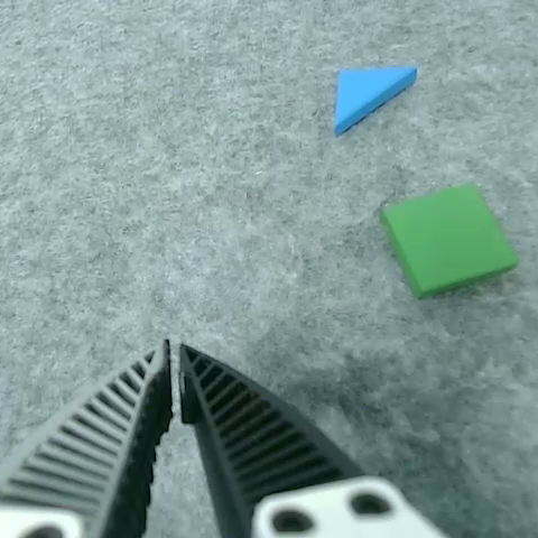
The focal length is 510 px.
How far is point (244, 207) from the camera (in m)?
0.22
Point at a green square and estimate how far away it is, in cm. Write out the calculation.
Pixel: (451, 243)
Edge pixels: (397, 255), (498, 222)
Size in the image = √((498 - 397)² + (255 - 222)²) = 106 px
Real size ≈ 3.7 cm
Distance = focal length · real size / size in the image = 510 · 3.7 / 106 = 17.8 cm
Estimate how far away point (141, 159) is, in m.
0.24
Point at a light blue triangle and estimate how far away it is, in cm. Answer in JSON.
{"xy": [365, 90], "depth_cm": 22.7}
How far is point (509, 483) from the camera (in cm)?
15.1
